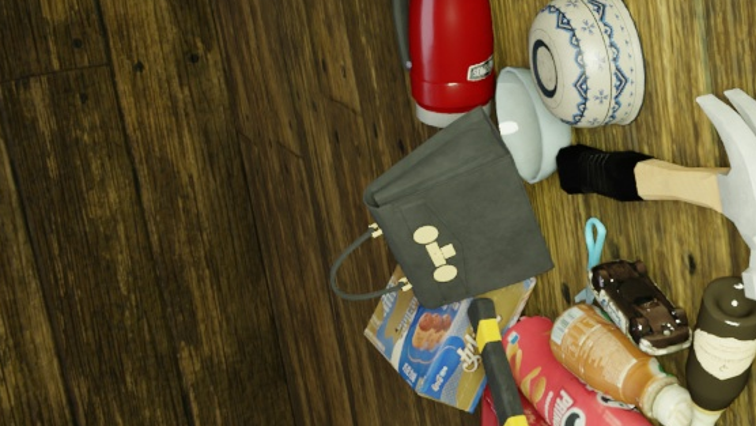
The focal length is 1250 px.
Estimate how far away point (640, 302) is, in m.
0.978
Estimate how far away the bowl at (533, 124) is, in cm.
112.0
